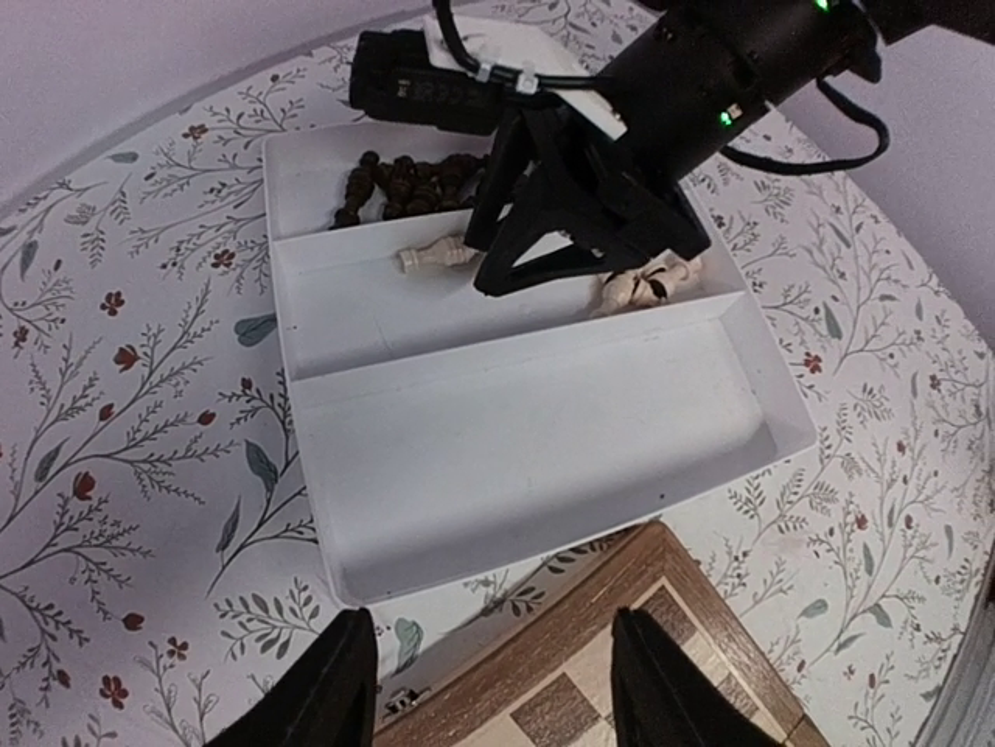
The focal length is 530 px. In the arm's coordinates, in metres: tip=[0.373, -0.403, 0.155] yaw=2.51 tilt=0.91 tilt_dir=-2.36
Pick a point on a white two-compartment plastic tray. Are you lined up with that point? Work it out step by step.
White two-compartment plastic tray: at (482, 434)
Where the gripper would land if lowered straight down: (433, 616)
Gap right in the picture ≈ 0.022 m
Gap up in the picture ≈ 0.090 m
Picture right, in the arm's axes = (cos(yaw), sin(yaw)) = (cos(2.51), sin(2.51)) = (-0.807, 0.590)
Picture up, in the arm's axes = (-sin(yaw), cos(yaw)) = (-0.590, -0.807)
Move = gap right · picture right + gap up · picture up = 0.022 · (-0.807, 0.590) + 0.090 · (-0.590, -0.807) = (-0.071, -0.060) m
Goal = tip + move = (0.373, -0.403) + (-0.071, -0.060) = (0.302, -0.463) m
Length of the move = √((-0.071)² + (-0.060)²) = 0.093 m
Lined up (within 0.02 m)? 0.093 ≥ 0.02, so no
